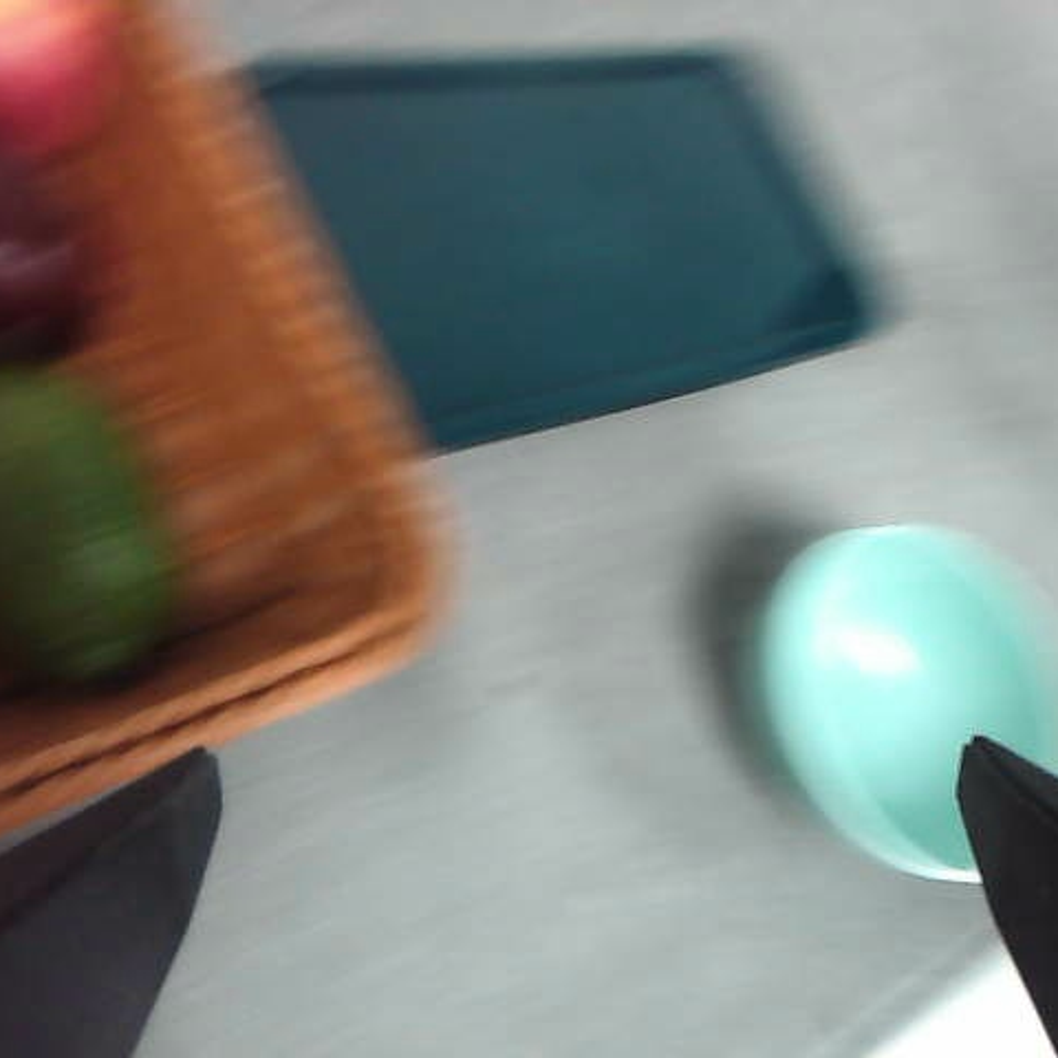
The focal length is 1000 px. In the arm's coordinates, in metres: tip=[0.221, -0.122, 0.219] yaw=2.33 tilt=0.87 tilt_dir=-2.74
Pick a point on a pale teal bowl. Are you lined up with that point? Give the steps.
Pale teal bowl: at (909, 644)
Spot straight below the gripper: (335, 903)
Offset right in the picture ≈ 0.211 m
Offset up in the picture ≈ 0.100 m
Picture right, in the arm's axes = (cos(yaw), sin(yaw)) = (cos(2.33), sin(2.33)) = (-0.688, 0.725)
Picture up, in the arm's axes = (-sin(yaw), cos(yaw)) = (-0.725, -0.688)
Move = offset right × picture right + offset up × picture up = 0.211 × (-0.688, 0.725) + 0.100 × (-0.725, -0.688) = (-0.218, 0.084) m
New position = tip + move = (0.221, -0.122) + (-0.218, 0.084) = (0.003, -0.038) m
Distance to move = √((-0.218)² + 0.084²) = 0.234 m
Lined up (within 0.02 m)? 0.234 ≥ 0.02, so no
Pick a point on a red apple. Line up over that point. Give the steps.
Red apple: at (12, 71)
Spot straight below the gripper: (335, 903)
Offset right in the picture ≈ -0.119 m
Offset up in the picture ≈ 0.203 m
Picture right, in the arm's axes = (cos(yaw), sin(yaw)) = (cos(2.33), sin(2.33)) = (-0.688, 0.725)
Picture up, in the arm's axes = (-sin(yaw), cos(yaw)) = (-0.725, -0.688)
Move = offset right × picture right + offset up × picture up = -0.119 × (-0.688, 0.725) + 0.203 × (-0.725, -0.688) = (-0.065, -0.226) m
New position = tip + move = (0.221, -0.122) + (-0.065, -0.226) = (0.156, -0.348) m
Distance to move = √((-0.065)² + (-0.226)²) = 0.235 m
Lined up to begin with (within 0.02 m)? 0.235 ≥ 0.02, so no
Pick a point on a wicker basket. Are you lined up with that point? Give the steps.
Wicker basket: at (247, 380)
Spot straight below the gripper: (335, 903)
Offset right in the picture ≈ -0.047 m
Offset up in the picture ≈ 0.140 m
Picture right, in the arm's axes = (cos(yaw), sin(yaw)) = (cos(2.33), sin(2.33)) = (-0.688, 0.725)
Picture up, in the arm's axes = (-sin(yaw), cos(yaw)) = (-0.725, -0.688)
Move = offset right × picture right + offset up × picture up = -0.047 × (-0.688, 0.725) + 0.140 × (-0.725, -0.688) = (-0.069, -0.130) m
New position = tip + move = (0.221, -0.122) + (-0.069, -0.130) = (0.152, -0.252) m
Distance to move = √((-0.069)² + (-0.130)²) = 0.147 m
Lined up (within 0.02 m)? 0.147 ≥ 0.02, so no
